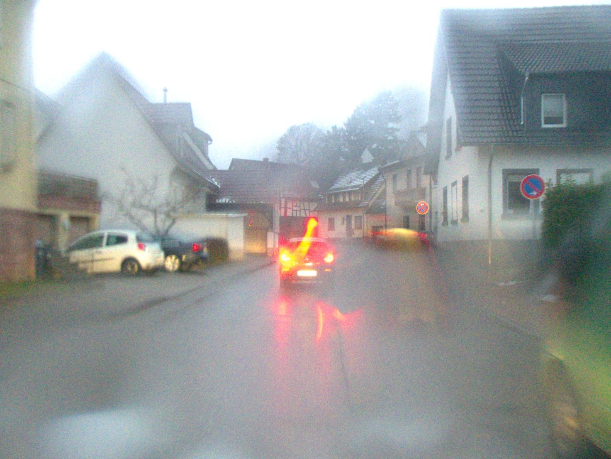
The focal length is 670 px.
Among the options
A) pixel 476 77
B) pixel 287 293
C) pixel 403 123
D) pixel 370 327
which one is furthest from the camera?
pixel 403 123

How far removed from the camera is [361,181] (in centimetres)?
7334

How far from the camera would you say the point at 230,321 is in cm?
1162

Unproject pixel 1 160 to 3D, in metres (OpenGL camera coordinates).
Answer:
(-6.96, 1.49, -15.16)

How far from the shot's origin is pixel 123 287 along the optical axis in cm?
1819

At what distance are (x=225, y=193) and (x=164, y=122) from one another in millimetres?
11871

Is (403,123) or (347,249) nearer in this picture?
(347,249)

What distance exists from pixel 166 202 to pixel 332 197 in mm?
44784

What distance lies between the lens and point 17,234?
1575cm

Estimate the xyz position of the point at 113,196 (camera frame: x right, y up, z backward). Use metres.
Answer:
(-9.68, 1.60, -33.55)

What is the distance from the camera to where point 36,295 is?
44.0 feet

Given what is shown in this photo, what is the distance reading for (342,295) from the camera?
1839 cm

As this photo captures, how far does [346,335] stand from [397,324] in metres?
1.89

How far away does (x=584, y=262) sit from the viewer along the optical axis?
434 cm

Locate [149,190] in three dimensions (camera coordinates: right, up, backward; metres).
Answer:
(-7.85, 1.88, -33.60)

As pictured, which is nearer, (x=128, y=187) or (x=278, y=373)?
(x=278, y=373)

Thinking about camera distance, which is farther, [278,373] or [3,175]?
[3,175]

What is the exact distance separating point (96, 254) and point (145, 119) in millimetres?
14351

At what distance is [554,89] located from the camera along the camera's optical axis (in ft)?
76.4

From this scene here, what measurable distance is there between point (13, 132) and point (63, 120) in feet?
62.9

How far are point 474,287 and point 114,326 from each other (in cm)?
1253

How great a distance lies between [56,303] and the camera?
1323cm

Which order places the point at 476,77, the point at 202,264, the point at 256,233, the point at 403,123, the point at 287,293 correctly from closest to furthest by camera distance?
the point at 287,293 → the point at 202,264 → the point at 476,77 → the point at 403,123 → the point at 256,233
